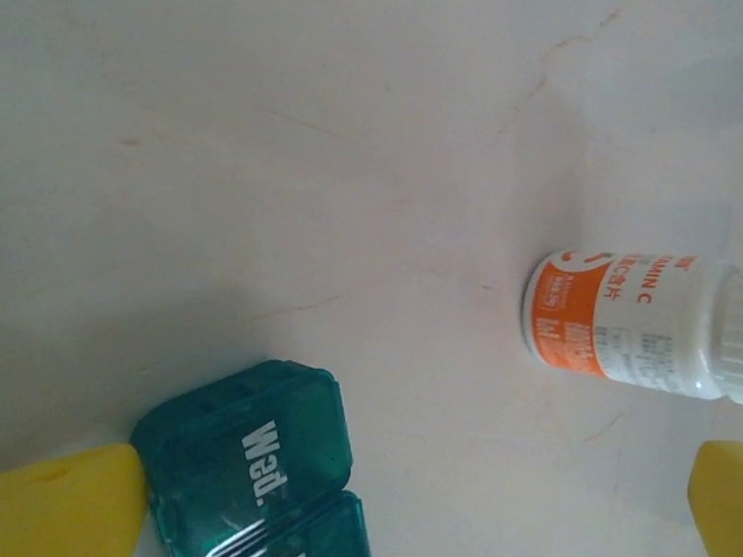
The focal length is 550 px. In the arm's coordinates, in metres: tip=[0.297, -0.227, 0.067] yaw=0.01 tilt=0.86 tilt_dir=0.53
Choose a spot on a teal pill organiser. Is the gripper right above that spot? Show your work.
Teal pill organiser: pixel (246, 470)
Where the gripper would land: (320, 430)
Gap right in the picture ≈ -0.017 m
Gap up in the picture ≈ -0.003 m
Picture right, in the arm's axes = (cos(yaw), sin(yaw)) = (cos(0.01), sin(0.01)) = (1.000, 0.010)
Picture up, in the arm's axes = (-sin(yaw), cos(yaw)) = (-0.010, 1.000)
Move = gap right × picture right + gap up × picture up = -0.017 × (1.000, 0.010) + (-0.003) × (-0.010, 1.000) = (-0.017, -0.003) m
Goal = tip + move = (0.297, -0.227) + (-0.017, -0.003) = (0.280, -0.230) m
Distance to move = √((-0.017)² + (-0.003)²) = 0.017 m
Lined up (within 0.02 m)? 0.017 < 0.02, so yes
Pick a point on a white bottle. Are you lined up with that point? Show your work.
White bottle: pixel (670, 331)
Where the gripper would land: (320, 430)
Gap right in the picture ≈ 0.097 m
Gap up in the picture ≈ 0.011 m
Picture right, in the arm's axes = (cos(yaw), sin(yaw)) = (cos(0.01), sin(0.01)) = (1.000, 0.010)
Picture up, in the arm's axes = (-sin(yaw), cos(yaw)) = (-0.010, 1.000)
Move = gap right × picture right + gap up × picture up = 0.097 × (1.000, 0.010) + 0.011 × (-0.010, 1.000) = (0.097, 0.012) m
Goal = tip + move = (0.297, -0.227) + (0.097, 0.012) = (0.394, -0.215) m
Distance to move = √(0.097² + 0.012²) = 0.098 m
Lined up (within 0.02 m)? 0.098 ≥ 0.02, so no
